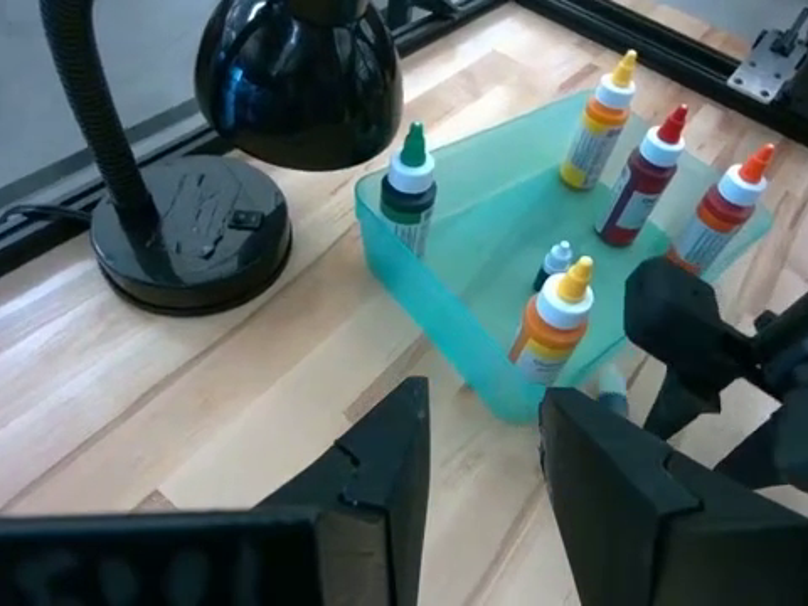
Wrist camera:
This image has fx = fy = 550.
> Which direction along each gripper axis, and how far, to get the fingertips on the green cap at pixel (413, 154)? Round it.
Left 3cm, up 3cm, forward 24cm
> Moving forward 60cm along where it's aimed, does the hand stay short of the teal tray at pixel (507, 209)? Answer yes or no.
No
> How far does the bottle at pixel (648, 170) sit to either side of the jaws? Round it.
Right 14cm
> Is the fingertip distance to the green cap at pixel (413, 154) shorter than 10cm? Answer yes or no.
No
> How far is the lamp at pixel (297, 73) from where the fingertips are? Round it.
Around 25cm
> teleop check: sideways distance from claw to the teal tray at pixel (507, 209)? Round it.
Right 4cm
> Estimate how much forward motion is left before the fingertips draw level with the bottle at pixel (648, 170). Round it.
Around 30cm
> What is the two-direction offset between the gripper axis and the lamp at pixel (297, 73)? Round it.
Left 9cm, up 7cm
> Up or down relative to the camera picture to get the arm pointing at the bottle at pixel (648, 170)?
Up
